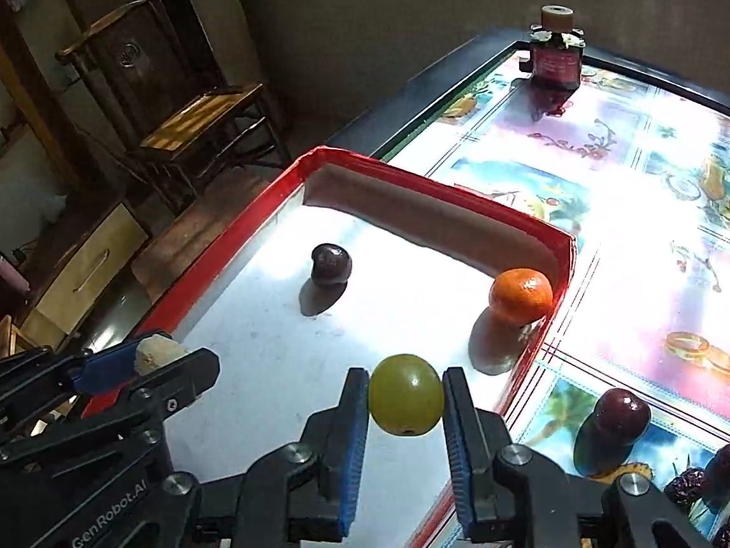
Splitting the image down the middle, would the right piece hold less or more of the tangerine at x=522, y=292 than the left piece?
=> more
A robot must reject the incorrect claim about distance to the camera. Which does it reject: the tangerine at x=522, y=292 is nearer or the green grape at x=405, y=387 is nearer?
=> the tangerine is nearer
In image pixels, stepping by dx = x of the green grape at x=405, y=387 minus x of the tangerine at x=522, y=292 moves you which way, left or right?
=> left
If the camera focused exactly on the green grape at x=405, y=387, would the tangerine at x=522, y=292 be blurred because it lies behind the focus or in front of the focus?
=> behind the focus
